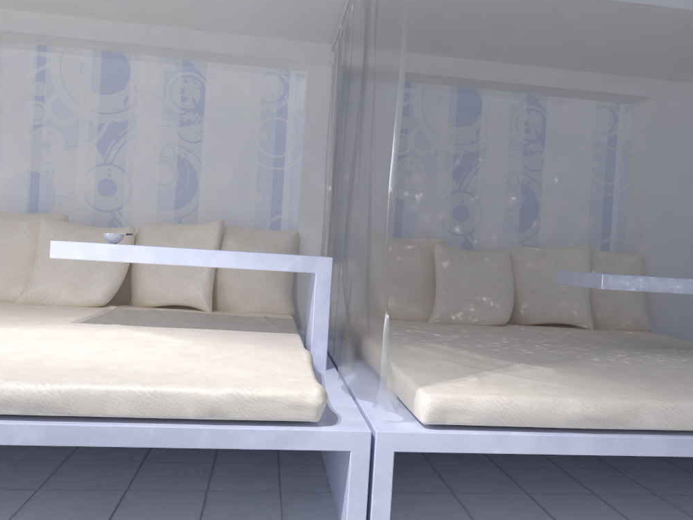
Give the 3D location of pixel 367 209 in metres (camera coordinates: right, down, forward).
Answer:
(0.07, -0.17, 2.05)

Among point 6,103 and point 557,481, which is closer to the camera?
point 557,481

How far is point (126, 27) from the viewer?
3.47m

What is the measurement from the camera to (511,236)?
4.00 m

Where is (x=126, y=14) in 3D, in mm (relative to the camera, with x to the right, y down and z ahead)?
(-1208, -1344, 3349)

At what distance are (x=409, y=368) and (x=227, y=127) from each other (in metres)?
2.28

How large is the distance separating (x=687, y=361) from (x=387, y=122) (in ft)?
5.53

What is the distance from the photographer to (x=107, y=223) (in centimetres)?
367

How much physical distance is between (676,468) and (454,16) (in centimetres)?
230

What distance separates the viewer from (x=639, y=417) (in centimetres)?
175

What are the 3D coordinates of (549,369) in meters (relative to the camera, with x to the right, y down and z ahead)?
(0.69, 0.37, 2.08)

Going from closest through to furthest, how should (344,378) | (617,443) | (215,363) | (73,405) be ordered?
(73,405), (617,443), (215,363), (344,378)

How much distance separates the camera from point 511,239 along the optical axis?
400 cm

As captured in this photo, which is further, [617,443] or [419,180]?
[419,180]

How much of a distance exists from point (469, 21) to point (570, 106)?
4.09ft

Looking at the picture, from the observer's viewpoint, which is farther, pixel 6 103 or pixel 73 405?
pixel 6 103

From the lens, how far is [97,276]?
3.24 metres

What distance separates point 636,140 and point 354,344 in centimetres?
298

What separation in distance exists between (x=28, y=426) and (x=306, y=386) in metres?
0.70

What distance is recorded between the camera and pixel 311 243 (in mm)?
3632

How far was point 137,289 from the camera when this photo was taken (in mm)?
3371

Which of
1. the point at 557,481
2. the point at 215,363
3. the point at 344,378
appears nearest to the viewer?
the point at 215,363

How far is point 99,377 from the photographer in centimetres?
163
